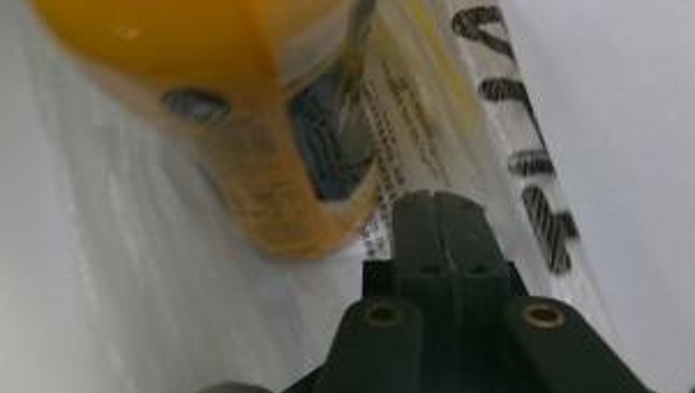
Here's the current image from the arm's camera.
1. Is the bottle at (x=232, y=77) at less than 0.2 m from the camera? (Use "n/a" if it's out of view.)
Yes
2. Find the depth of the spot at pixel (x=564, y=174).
Approx. 0.196 m
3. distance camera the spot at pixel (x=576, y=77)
Approx. 0.211 m
